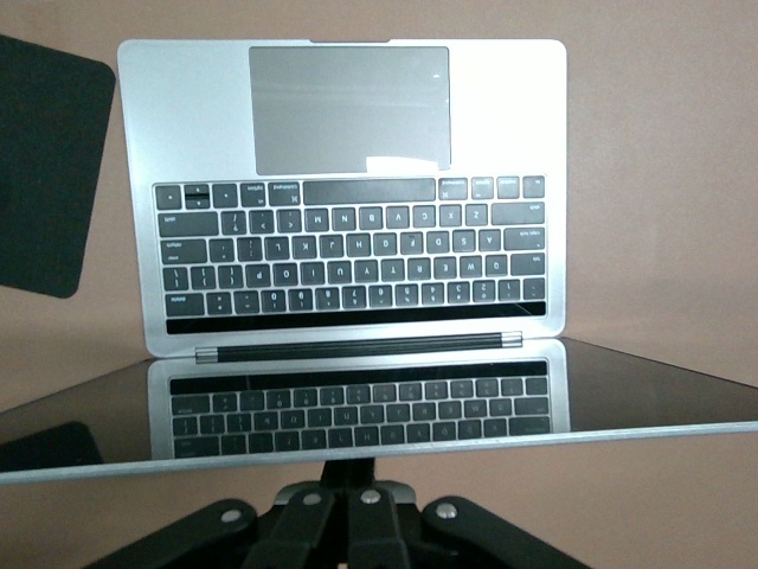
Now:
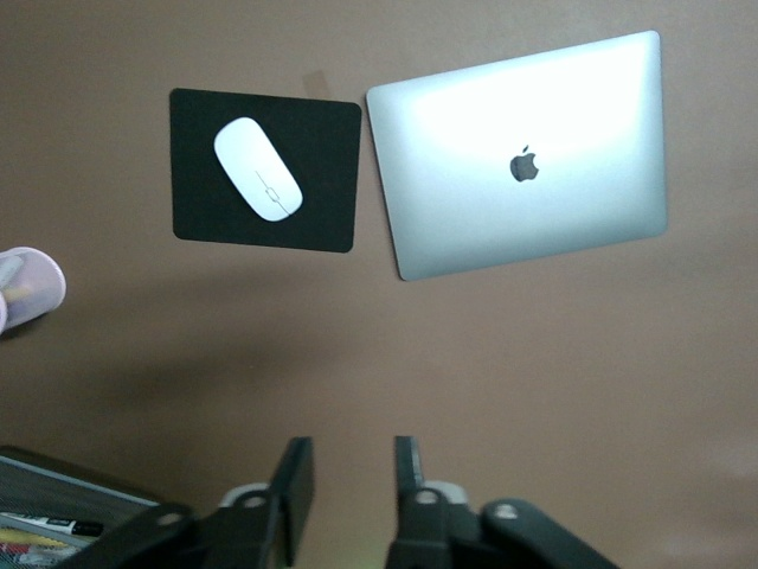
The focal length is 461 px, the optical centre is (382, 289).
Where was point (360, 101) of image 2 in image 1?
[110, 60]
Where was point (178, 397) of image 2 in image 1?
out of view
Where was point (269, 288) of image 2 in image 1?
out of view
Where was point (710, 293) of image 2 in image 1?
hidden
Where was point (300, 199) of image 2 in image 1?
out of view
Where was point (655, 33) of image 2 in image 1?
[564, 41]
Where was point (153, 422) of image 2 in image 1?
out of view
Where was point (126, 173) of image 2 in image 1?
out of view
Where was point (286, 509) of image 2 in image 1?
on the gripper
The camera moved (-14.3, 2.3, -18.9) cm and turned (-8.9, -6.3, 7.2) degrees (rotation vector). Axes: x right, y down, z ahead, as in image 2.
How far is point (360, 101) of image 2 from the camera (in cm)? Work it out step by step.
Match in image 1: (110, 60)
Lens distortion: small
Without the rotation = (110, 60) rotated by (8.9, 6.3, -7.2) degrees = (124, 16)
Parallax in x = 124 - 360 = -236 px
Pixels from centre = 124 - 382 = -258 px
Depth = (focal length × move right - pixels from centre × move ahead) / parallax = (461 × (-14.3) - (-258) × (-18.9)) / (-236) = (-6592.3 - 4876.2) / (-236) = -11468.5 / (-236) = 48.6 cm
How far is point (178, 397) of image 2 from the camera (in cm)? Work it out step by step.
Match in image 1: out of view, so can't triangulate
Depth ≈ 57.2 cm
